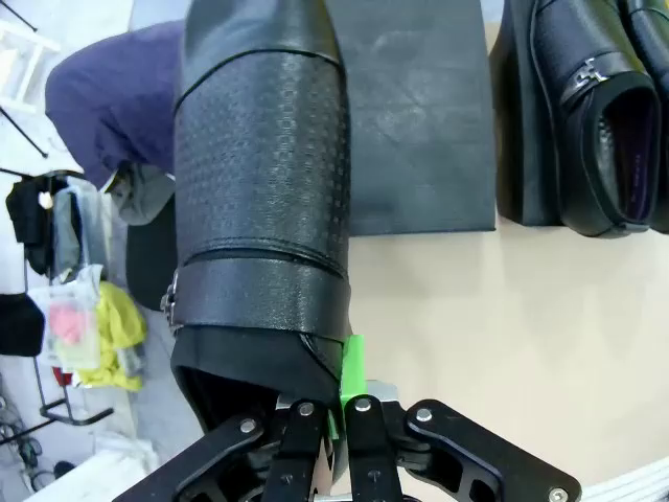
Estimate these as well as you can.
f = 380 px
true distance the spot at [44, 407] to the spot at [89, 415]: 9.4 inches
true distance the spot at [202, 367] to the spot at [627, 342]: 18.3 inches
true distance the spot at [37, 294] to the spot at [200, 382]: 65.1 inches
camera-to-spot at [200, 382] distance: 4.7 inches
